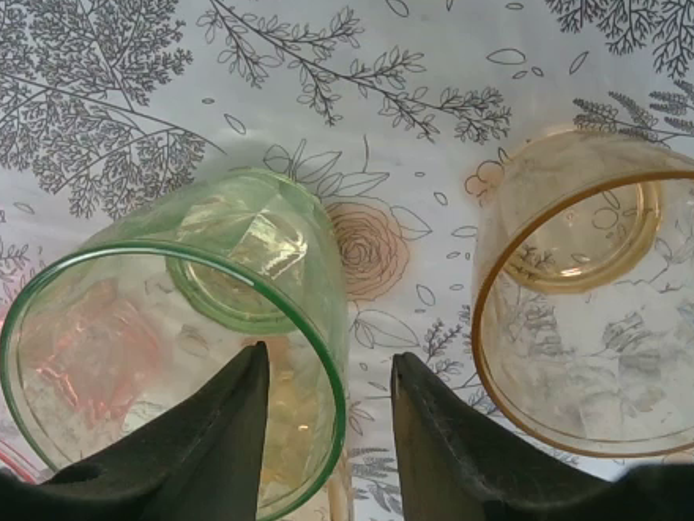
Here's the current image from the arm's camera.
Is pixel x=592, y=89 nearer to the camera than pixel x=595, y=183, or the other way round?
pixel x=595, y=183

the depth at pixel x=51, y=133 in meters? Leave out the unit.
0.212

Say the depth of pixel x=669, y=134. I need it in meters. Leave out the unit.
0.194

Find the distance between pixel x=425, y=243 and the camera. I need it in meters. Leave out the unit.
0.217

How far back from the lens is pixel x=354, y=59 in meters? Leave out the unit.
0.193

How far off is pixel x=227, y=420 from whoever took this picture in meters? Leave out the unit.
0.096

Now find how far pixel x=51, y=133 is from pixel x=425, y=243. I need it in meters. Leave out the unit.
0.134

